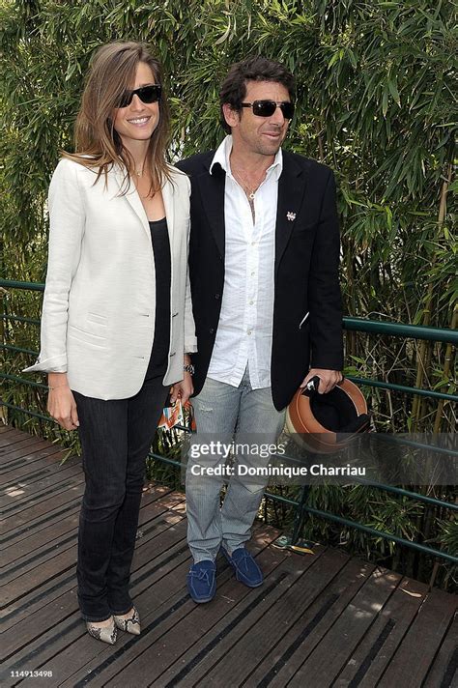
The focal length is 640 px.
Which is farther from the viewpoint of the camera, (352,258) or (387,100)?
(352,258)

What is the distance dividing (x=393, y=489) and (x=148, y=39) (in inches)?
85.8

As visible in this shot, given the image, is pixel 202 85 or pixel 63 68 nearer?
pixel 202 85

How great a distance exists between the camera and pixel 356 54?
85.1 inches

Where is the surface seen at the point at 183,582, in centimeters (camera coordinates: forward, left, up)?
(235, 17, -88)

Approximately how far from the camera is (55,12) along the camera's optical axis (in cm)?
302

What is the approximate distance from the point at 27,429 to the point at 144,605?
2176mm

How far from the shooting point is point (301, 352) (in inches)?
83.3

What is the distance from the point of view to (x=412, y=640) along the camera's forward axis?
2.10 meters

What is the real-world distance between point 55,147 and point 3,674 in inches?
95.2

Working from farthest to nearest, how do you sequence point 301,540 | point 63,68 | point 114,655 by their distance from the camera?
1. point 63,68
2. point 301,540
3. point 114,655

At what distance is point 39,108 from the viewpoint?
10.3 feet

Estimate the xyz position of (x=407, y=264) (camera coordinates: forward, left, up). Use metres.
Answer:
(2.44, -0.69, 0.31)

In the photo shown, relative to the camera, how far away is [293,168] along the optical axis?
200 cm

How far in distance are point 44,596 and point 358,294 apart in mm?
1712

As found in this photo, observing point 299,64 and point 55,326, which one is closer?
point 55,326

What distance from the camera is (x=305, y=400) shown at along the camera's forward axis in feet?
6.95

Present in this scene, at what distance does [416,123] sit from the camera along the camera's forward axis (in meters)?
2.14

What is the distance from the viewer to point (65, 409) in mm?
1722

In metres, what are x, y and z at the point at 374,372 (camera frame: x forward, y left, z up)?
(2.79, -0.64, -0.12)

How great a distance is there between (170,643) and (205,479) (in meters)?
0.53

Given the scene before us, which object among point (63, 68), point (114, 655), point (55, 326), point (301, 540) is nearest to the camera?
point (55, 326)

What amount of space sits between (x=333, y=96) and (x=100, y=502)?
1.64m
